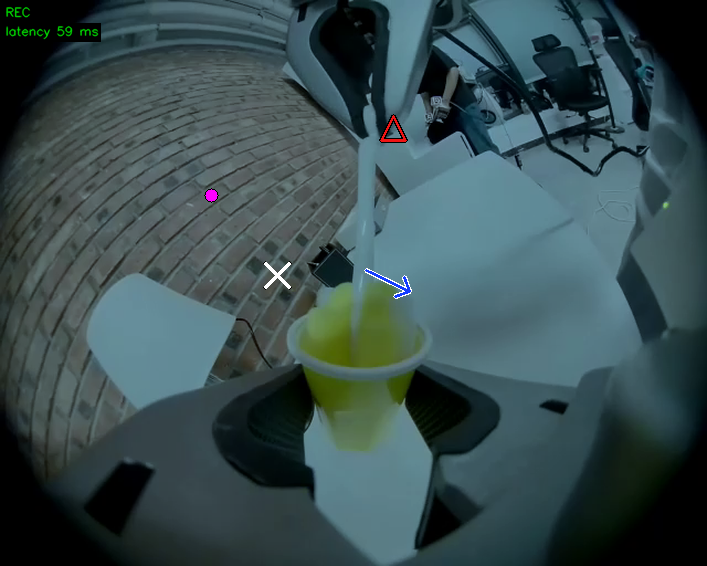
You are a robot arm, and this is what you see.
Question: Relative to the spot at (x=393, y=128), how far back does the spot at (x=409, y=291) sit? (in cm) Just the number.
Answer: 22.7

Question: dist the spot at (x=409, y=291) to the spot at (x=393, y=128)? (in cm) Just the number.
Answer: 26.3

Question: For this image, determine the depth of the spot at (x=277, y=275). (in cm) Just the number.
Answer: 45.6

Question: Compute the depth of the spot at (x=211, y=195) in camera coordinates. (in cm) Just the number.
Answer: 35.4

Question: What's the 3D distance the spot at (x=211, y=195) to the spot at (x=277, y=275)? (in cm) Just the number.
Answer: 30.8

